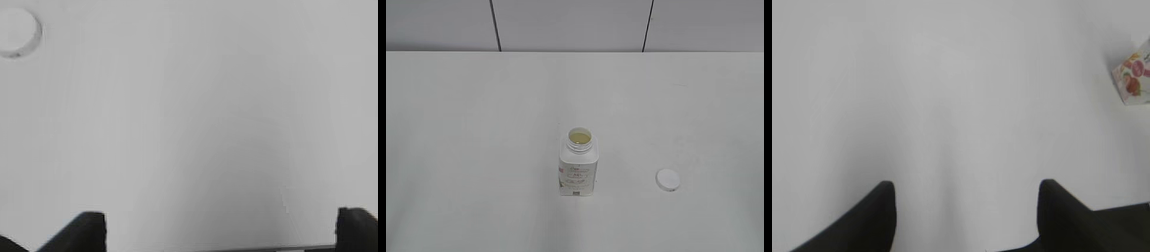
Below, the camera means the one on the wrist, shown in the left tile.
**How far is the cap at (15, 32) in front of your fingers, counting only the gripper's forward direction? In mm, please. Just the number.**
265

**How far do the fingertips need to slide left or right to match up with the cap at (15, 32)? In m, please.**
left by 0.150

